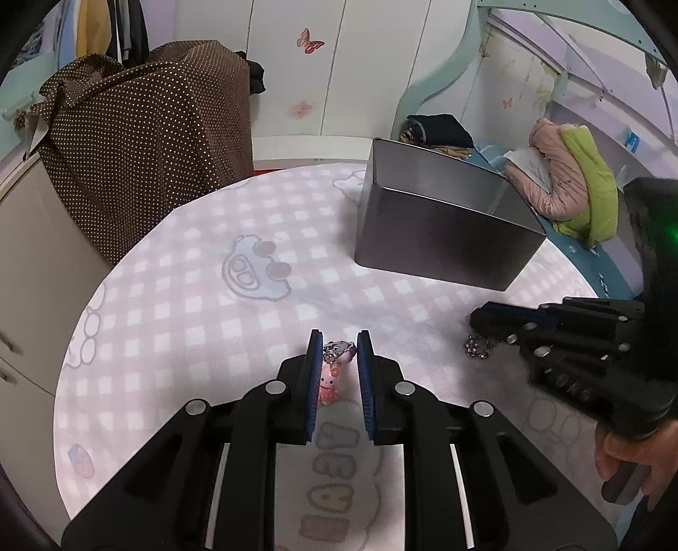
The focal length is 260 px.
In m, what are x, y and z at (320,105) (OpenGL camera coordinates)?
(-0.095, 0.810, -1.076)

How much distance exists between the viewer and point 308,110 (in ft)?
3.552

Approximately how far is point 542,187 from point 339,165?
122.9cm

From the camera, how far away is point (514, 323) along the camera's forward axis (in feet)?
0.434

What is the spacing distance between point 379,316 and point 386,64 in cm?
130.7

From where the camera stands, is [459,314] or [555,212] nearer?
[459,314]

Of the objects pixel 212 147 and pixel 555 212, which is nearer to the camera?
pixel 212 147

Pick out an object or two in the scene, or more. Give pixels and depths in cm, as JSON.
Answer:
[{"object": "charm", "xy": [330, 383], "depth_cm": 13.3}]

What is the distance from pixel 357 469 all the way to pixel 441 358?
0.087 metres

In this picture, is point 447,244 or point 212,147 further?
point 212,147

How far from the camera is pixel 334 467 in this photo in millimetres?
104

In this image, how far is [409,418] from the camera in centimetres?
6.7

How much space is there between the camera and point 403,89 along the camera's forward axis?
105.7 centimetres

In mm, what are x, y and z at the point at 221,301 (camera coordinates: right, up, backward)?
(-78, -19, -158)

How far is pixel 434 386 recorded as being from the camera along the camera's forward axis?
139 mm

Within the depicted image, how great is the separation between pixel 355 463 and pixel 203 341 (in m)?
0.111

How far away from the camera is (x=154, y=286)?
0.510 feet

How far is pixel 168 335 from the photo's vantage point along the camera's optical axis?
0.135 meters
